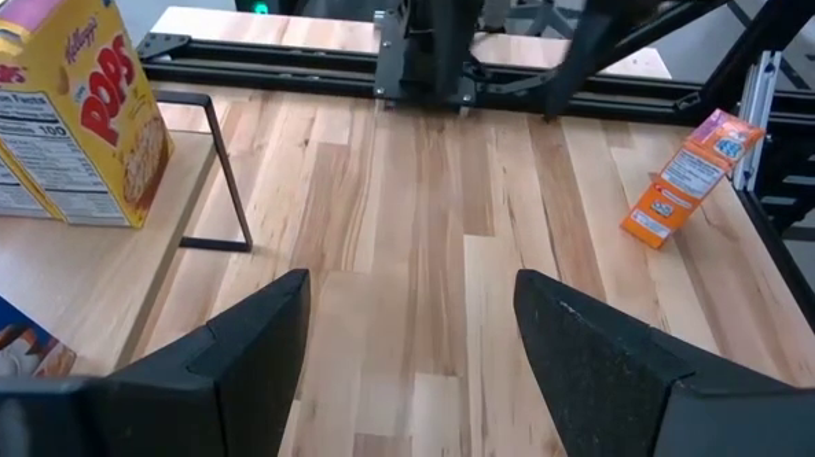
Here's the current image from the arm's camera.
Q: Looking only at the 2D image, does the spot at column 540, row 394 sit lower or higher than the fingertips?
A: Lower.
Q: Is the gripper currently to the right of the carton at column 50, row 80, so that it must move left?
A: Yes.
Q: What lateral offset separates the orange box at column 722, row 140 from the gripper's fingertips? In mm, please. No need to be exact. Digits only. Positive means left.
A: -278
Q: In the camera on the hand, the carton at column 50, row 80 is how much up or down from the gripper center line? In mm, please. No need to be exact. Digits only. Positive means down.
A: -45
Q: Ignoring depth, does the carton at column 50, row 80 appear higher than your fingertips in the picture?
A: Yes.
